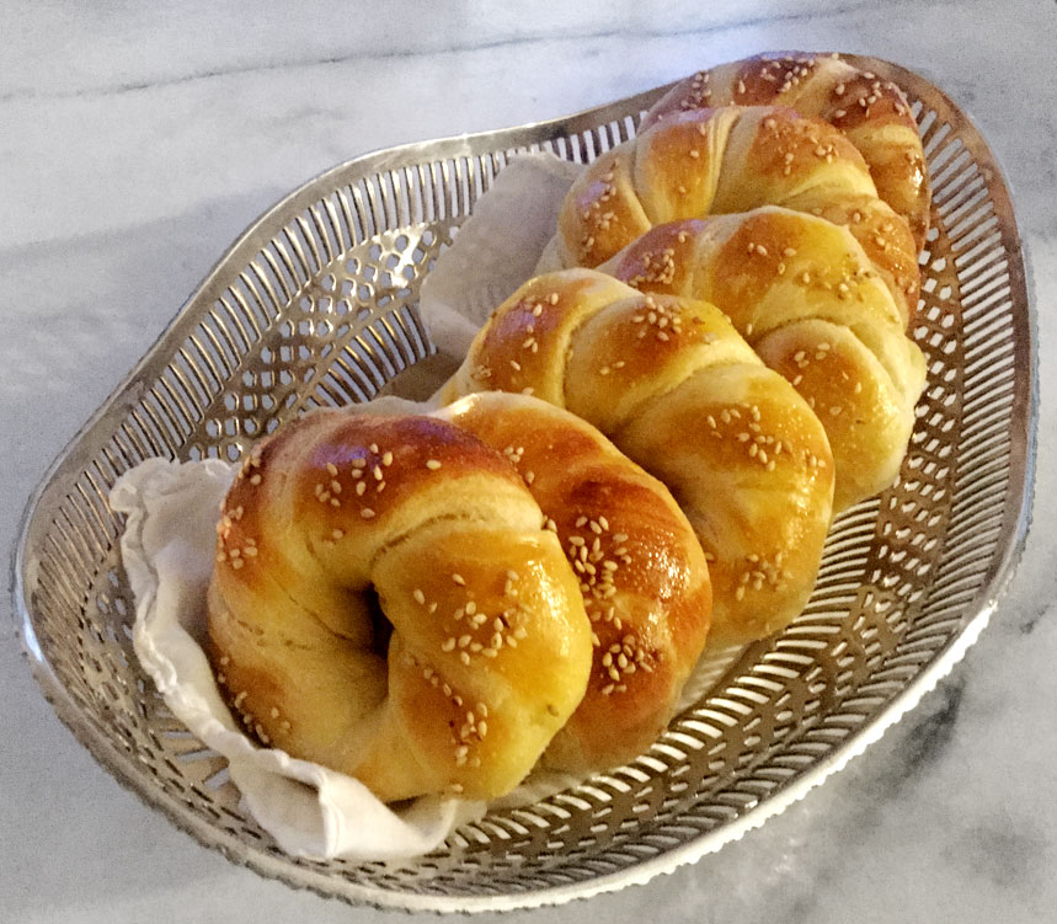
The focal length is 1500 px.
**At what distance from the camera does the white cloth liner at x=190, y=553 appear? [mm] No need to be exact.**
395 millimetres

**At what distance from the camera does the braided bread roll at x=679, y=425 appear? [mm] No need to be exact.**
397 millimetres

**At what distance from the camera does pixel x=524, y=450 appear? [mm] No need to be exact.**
376 millimetres

